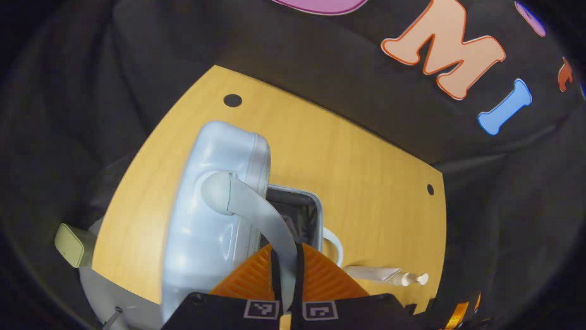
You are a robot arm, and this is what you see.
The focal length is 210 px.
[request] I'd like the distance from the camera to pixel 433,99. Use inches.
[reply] 17.9 in
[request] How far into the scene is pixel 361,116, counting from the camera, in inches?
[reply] 24.5 in
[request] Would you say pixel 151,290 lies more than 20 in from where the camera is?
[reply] no
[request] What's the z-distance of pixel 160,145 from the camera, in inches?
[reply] 16.0 in
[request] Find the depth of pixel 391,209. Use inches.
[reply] 22.7 in
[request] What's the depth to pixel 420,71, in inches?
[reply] 15.2 in
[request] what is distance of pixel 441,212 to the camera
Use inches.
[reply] 26.6 in
